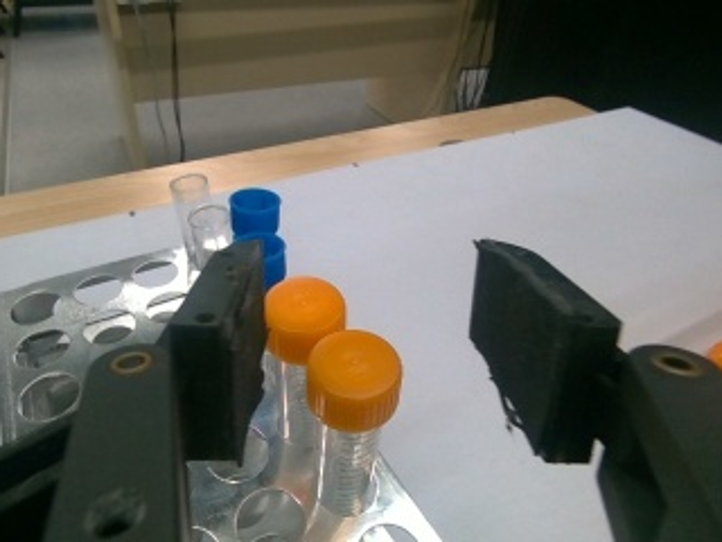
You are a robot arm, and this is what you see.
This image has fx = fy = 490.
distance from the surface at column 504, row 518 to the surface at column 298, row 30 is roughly 61.9 inches
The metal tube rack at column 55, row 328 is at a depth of 6.8 inches.
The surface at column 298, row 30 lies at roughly 59.4 inches from the camera.
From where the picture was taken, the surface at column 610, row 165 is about 19.6 inches away.
